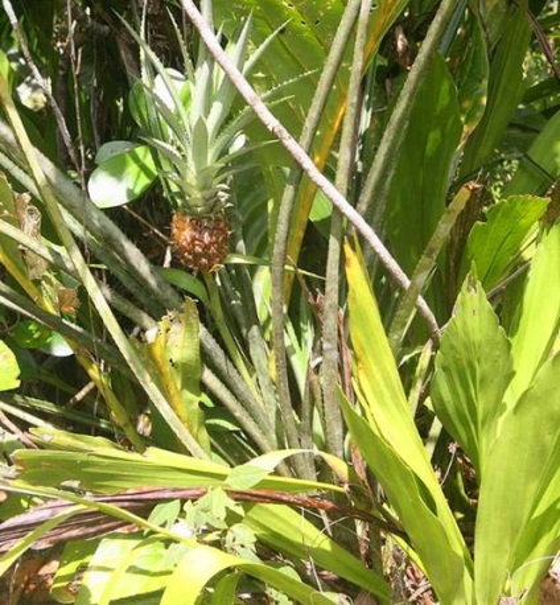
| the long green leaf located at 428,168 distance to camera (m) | 1.93 |
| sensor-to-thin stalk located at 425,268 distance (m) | 1.66 |
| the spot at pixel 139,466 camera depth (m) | 1.61 |
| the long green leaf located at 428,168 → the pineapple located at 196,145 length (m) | 0.38 |
